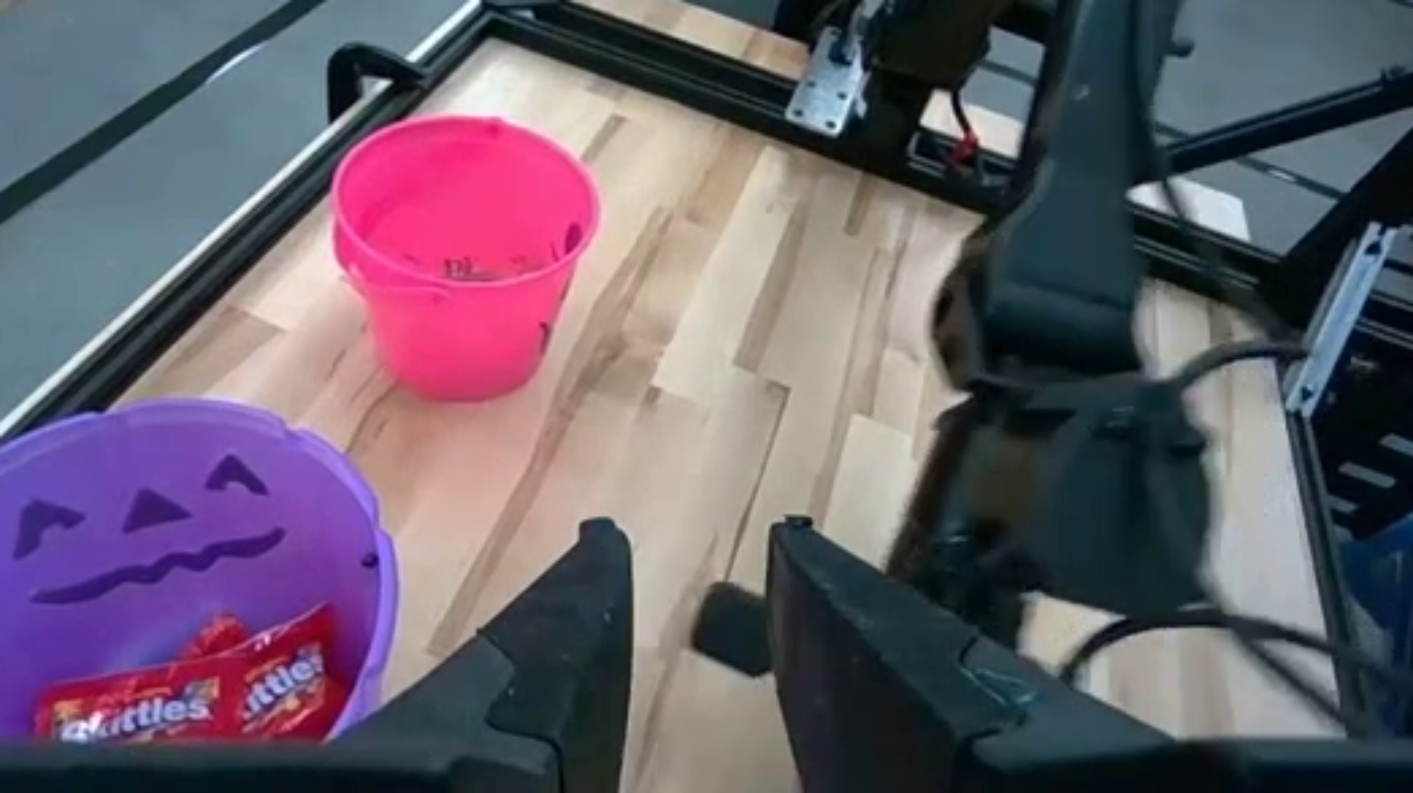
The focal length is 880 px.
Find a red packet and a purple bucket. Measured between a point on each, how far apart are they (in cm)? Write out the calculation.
Red packet: at (161, 705), depth ≈ 37.2 cm
Purple bucket: at (166, 515), depth ≈ 38.5 cm
Difference across the image ≈ 8.0 cm
Depth difference = 38.5 − 37.2 = 1.3 cm
Total distance = √(difference across the image² + depth difference²) = √(8.0² + 1.3²) = 8.1 cm
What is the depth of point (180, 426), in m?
0.350
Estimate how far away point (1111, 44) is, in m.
0.356
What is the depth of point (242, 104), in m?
2.042
